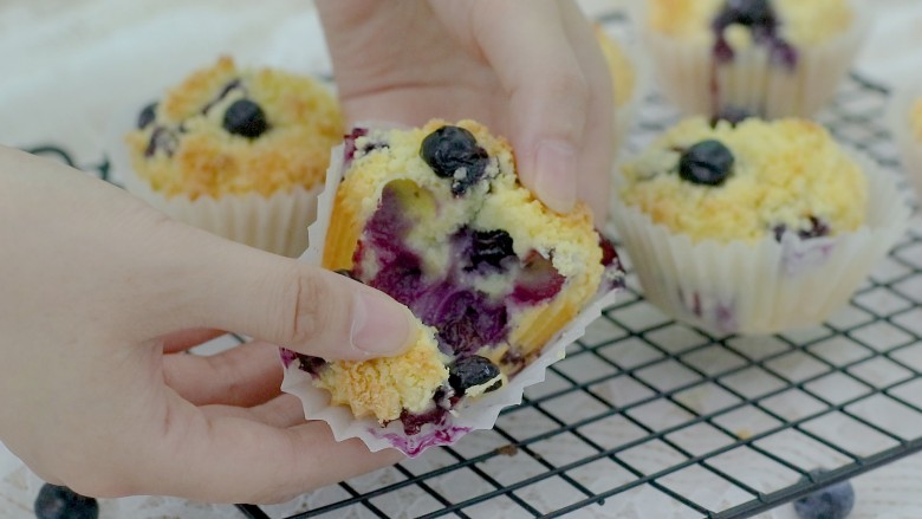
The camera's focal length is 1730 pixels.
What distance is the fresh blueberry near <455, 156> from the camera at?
43.8 cm
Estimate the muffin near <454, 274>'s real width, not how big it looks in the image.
8.0 cm
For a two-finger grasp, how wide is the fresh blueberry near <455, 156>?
1.3 cm
